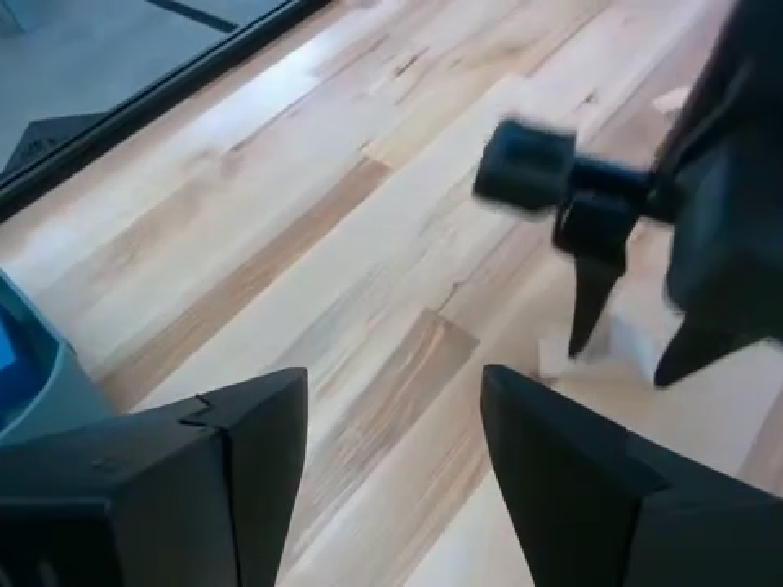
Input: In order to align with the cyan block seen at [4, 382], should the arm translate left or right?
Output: left
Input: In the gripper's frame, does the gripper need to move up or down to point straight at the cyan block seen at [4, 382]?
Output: down
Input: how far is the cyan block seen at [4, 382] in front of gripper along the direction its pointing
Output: around 7in
